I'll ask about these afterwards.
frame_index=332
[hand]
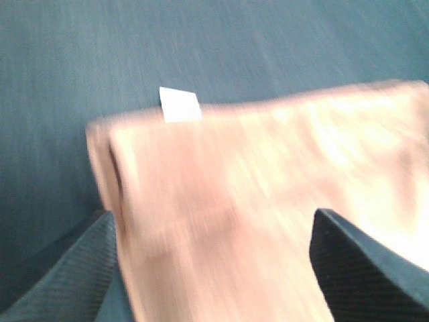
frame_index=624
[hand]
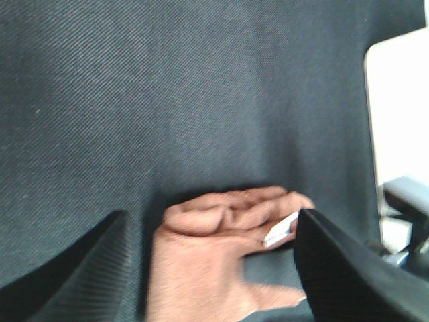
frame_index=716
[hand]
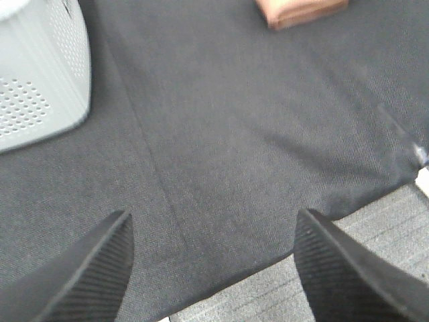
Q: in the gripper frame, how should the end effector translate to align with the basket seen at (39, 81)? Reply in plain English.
About 174 mm to the left and 13 mm up.
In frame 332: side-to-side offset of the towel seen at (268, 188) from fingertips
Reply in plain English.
Roughly 38 mm to the right for the towel seen at (268, 188).
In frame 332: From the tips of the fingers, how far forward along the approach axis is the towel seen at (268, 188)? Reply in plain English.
About 95 mm along the axis.
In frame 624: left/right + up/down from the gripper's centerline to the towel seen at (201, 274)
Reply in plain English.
Needs 7 mm to the left and 83 mm down to point at the towel seen at (201, 274).
